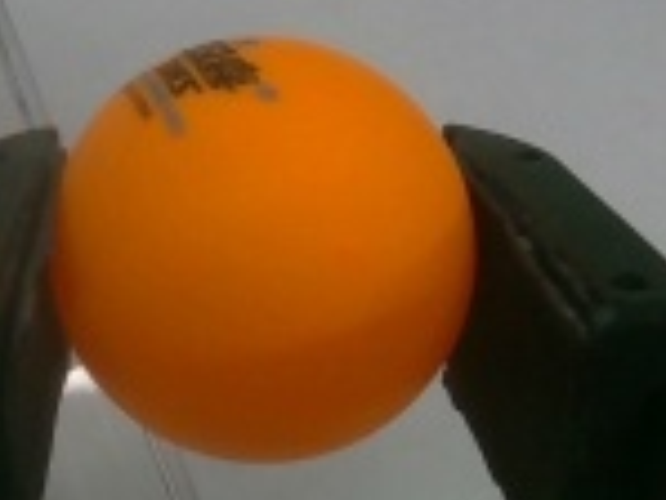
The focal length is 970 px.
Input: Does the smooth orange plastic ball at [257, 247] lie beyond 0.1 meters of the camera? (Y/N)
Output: N.
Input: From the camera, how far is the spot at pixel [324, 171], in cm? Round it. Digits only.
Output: 7
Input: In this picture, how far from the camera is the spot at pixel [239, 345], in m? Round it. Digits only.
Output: 0.07
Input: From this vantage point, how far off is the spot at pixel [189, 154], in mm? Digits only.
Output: 66
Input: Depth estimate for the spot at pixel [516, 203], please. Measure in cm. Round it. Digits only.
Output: 8
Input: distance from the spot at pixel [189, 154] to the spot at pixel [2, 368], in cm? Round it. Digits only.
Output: 2
